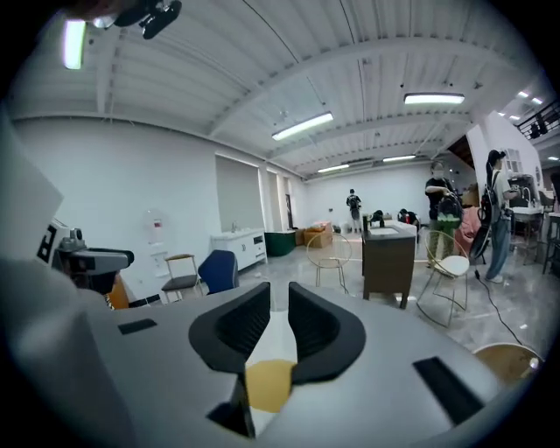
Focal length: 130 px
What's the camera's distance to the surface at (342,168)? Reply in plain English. The estimated depth of the surface at (342,168) from the camera is 4.403 m.
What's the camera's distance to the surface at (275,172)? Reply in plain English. The estimated depth of the surface at (275,172) from the camera is 4.349 m.
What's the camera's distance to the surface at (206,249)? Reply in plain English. The estimated depth of the surface at (206,249) from the camera is 2.143 m.
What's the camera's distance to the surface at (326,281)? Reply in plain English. The estimated depth of the surface at (326,281) from the camera is 1.812 m.
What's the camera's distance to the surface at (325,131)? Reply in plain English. The estimated depth of the surface at (325,131) from the camera is 2.714 m.
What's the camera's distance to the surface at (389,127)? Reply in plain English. The estimated depth of the surface at (389,127) from the camera is 2.248 m.
